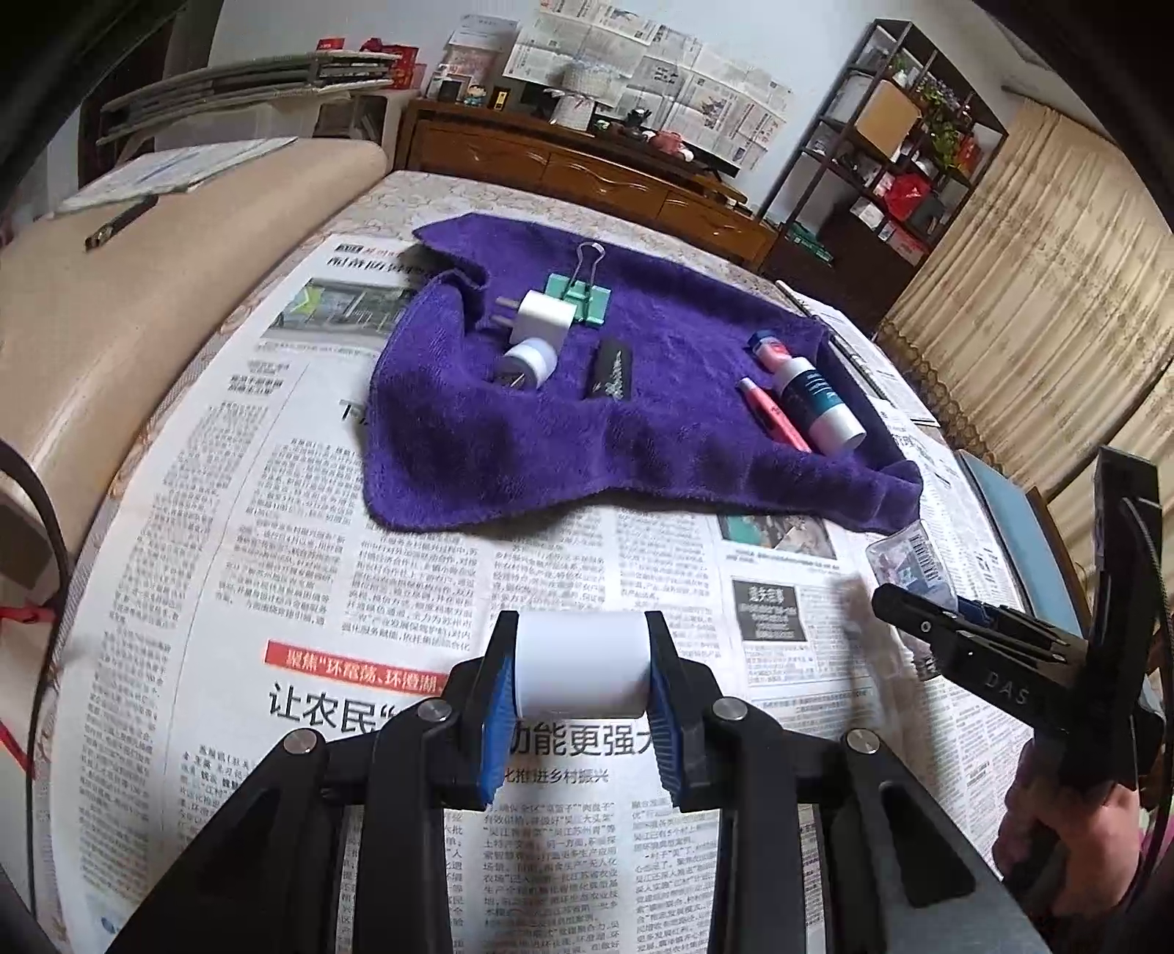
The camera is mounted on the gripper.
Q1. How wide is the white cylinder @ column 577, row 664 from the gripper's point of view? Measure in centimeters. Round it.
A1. 3 cm

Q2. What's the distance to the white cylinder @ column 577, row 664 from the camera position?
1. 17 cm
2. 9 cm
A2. 2. 9 cm

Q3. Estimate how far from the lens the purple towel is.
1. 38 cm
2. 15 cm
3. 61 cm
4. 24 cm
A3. 2. 15 cm

